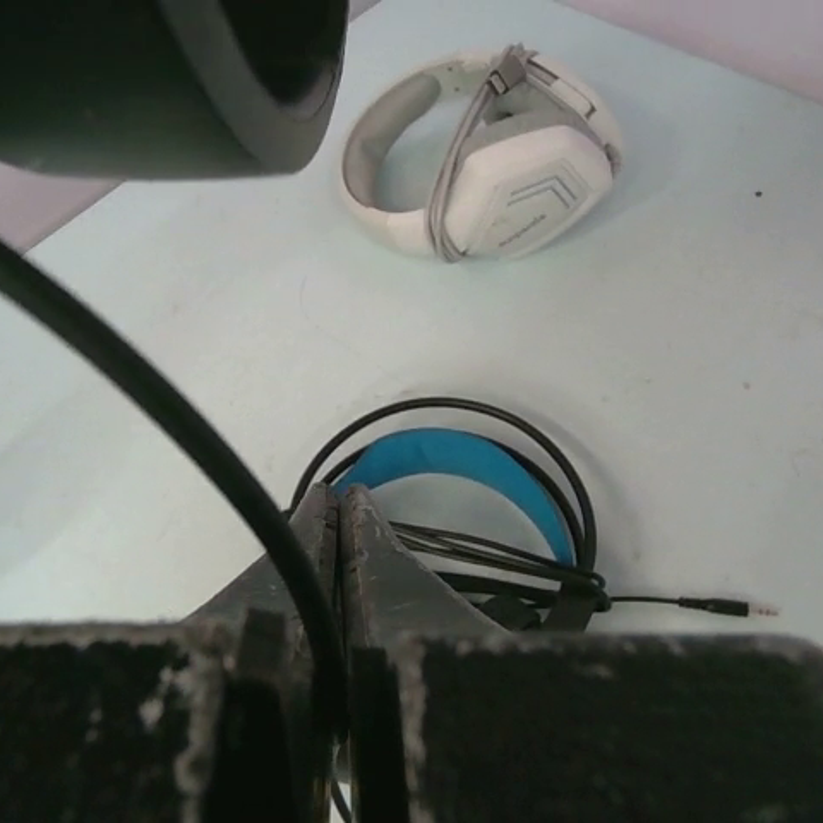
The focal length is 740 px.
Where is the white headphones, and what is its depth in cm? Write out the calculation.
Location: (528, 170)
Opposite edges: (381, 239), (574, 78)
Size in the image = √((574 - 381)² + (239 - 78)²) = 251 px
Real size ≈ 17.0 cm
Distance = focal length · real size / size in the image = 740 · 17.0 / 251 = 50.1 cm
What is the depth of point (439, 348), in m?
0.52
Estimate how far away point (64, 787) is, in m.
0.03
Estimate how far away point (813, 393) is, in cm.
44.6
